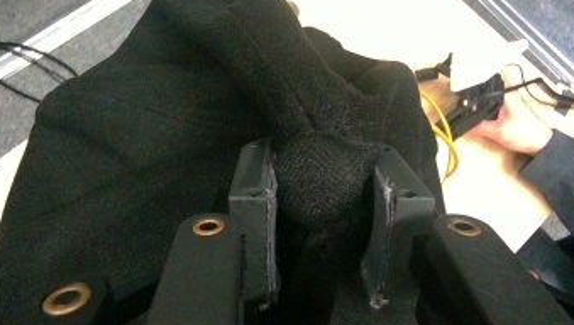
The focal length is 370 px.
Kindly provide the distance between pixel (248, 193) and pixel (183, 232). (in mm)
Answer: 16 mm
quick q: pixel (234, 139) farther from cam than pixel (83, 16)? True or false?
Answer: False
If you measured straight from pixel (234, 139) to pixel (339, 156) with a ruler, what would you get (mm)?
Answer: 75 mm
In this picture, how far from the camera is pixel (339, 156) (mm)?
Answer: 96 mm
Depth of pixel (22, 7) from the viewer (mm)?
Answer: 1227 mm
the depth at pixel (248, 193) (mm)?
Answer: 80 mm
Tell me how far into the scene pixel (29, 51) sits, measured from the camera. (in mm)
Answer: 1190 mm
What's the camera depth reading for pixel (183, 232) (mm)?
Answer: 72 mm
